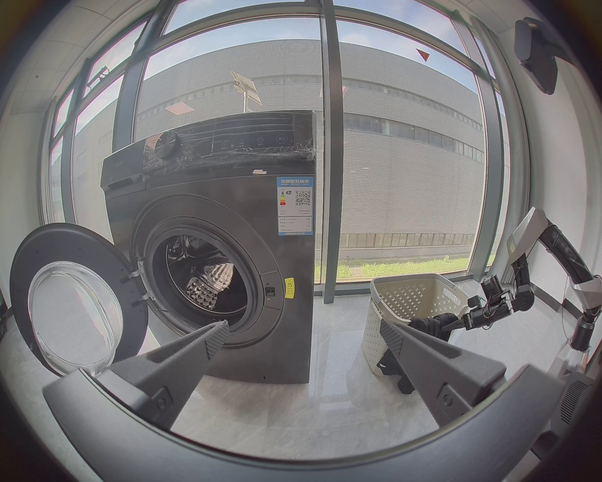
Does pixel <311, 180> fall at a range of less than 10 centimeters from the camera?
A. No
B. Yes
A

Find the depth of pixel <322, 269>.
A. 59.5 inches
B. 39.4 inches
B

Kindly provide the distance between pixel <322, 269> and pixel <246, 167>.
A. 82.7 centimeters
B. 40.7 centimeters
A

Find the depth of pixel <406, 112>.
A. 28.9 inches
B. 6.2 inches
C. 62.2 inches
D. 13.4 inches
A

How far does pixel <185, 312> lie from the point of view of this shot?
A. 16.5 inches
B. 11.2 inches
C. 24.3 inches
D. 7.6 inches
A

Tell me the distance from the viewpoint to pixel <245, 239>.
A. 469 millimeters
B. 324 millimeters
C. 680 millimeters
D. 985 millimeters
B

